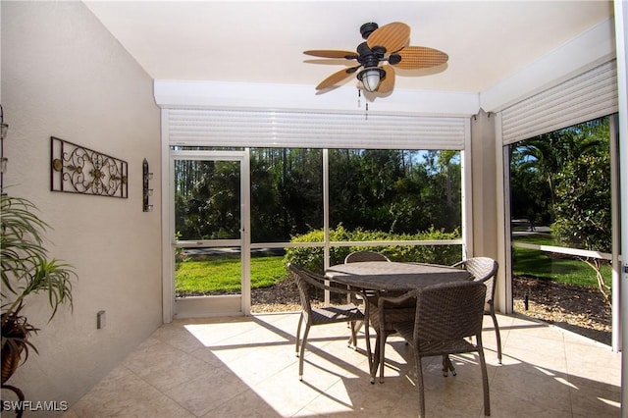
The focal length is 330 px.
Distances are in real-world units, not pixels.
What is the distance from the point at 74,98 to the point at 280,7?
5.08 feet

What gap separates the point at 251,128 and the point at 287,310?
230 centimetres

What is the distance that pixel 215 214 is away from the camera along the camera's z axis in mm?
3922

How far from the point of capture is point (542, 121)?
3.33 metres

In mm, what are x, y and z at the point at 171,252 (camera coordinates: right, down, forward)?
(-1665, 509, 3791)

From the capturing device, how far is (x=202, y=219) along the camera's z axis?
12.8 ft

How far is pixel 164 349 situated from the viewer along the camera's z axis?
9.86 feet

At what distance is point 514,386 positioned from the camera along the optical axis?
235cm

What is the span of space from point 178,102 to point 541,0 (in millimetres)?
3397

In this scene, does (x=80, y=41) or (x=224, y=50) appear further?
(x=224, y=50)

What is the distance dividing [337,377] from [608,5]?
338 centimetres

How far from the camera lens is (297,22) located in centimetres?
252

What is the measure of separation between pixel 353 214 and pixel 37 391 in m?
3.31

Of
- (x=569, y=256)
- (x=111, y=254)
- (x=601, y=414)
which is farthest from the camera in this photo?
(x=569, y=256)

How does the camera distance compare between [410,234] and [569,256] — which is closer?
[569,256]

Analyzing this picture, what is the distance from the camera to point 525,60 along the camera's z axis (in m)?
3.16

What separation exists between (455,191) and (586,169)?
1463mm

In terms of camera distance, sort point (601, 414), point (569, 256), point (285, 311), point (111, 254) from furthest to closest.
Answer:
point (285, 311), point (569, 256), point (111, 254), point (601, 414)

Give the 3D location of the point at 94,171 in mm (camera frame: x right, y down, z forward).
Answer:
(-1619, -279, 2400)

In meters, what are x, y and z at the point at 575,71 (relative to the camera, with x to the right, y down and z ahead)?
(2.31, -1.22, 2.87)

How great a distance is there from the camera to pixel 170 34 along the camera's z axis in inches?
105

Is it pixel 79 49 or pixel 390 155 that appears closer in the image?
pixel 79 49

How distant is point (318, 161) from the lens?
413 centimetres
